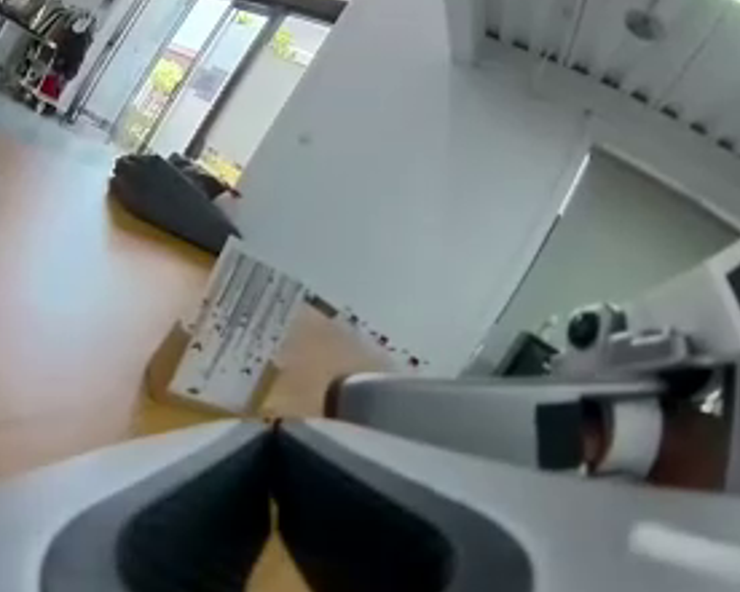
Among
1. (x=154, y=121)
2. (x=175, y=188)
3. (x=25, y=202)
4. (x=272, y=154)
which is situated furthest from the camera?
(x=154, y=121)

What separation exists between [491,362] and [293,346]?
2863 millimetres

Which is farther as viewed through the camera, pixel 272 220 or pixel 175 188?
pixel 272 220

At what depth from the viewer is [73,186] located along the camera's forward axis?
1.960 feet

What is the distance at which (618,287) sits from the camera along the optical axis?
3.106m

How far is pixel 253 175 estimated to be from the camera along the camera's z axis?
11.259 ft

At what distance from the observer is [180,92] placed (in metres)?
3.874

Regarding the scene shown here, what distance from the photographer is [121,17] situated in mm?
3599

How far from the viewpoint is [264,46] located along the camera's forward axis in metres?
3.753

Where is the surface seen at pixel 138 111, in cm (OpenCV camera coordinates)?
(-270.3, -218.3, 392.6)

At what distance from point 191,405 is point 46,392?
124mm

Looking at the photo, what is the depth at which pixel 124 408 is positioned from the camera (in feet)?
0.823

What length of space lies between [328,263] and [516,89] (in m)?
2.064

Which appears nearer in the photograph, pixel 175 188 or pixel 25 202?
pixel 25 202

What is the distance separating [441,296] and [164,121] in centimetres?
352.9

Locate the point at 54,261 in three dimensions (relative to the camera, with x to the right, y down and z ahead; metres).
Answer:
(-0.330, -0.026, 0.344)

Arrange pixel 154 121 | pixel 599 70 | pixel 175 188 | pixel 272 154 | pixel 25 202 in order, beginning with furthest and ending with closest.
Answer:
pixel 154 121
pixel 272 154
pixel 599 70
pixel 175 188
pixel 25 202

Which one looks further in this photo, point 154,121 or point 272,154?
point 154,121

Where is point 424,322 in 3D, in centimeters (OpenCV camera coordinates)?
(41.3, 20.3, 315.6)

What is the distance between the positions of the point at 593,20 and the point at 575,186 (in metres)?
1.234

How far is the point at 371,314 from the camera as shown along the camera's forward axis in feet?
10.564

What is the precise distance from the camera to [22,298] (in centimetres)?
25.6

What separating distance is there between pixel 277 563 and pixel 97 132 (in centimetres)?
512.9
